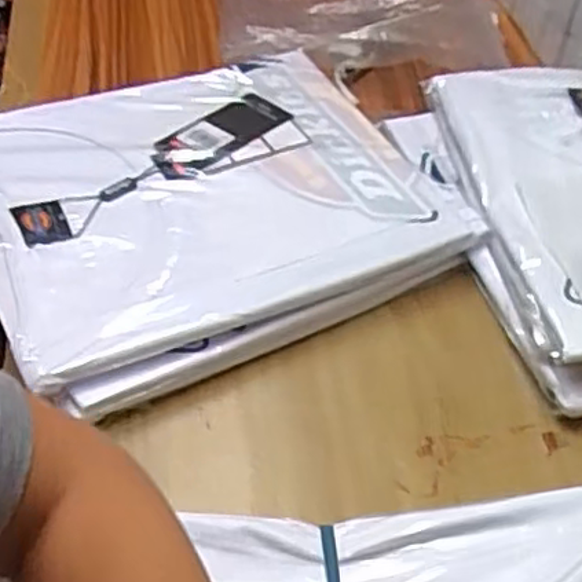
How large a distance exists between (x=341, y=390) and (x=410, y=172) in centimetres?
18.6

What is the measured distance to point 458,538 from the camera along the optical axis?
1.281ft

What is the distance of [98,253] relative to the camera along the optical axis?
56.2cm

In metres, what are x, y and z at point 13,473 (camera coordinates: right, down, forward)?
(-0.092, 0.060, 0.263)

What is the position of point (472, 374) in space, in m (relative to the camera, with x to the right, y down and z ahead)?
(0.121, 0.058, 0.551)

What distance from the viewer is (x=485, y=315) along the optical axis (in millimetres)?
584

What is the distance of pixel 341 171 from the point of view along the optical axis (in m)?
0.646

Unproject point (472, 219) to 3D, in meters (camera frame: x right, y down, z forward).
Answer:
(0.132, -0.049, 0.621)

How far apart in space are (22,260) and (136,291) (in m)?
0.080

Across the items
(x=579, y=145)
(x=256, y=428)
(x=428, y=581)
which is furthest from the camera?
(x=579, y=145)

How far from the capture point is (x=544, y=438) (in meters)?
0.528

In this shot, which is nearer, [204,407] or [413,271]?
[204,407]

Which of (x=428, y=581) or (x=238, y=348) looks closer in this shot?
(x=428, y=581)

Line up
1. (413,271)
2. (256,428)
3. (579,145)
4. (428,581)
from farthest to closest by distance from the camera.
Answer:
1. (579,145)
2. (413,271)
3. (256,428)
4. (428,581)

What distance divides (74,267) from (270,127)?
0.687 ft

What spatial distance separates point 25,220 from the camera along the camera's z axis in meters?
0.574

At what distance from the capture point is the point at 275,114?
69.5 cm

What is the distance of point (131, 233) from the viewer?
1.914 ft

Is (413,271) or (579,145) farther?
(579,145)

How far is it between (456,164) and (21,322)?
14.93 inches

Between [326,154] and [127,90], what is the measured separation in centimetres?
16.9

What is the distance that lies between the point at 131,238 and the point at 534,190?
30.7 cm

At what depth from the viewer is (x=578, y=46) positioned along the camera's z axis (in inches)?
31.22
